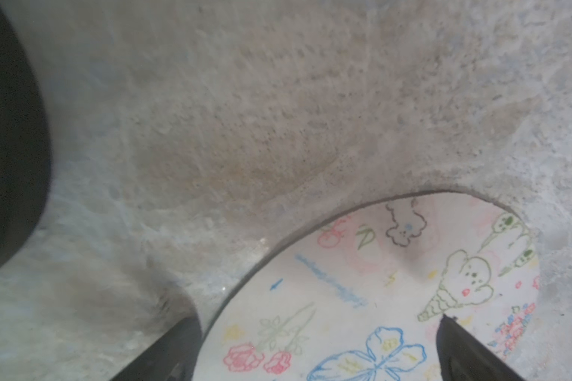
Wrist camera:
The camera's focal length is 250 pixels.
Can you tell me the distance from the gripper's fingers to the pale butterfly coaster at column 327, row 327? 19 millimetres away.
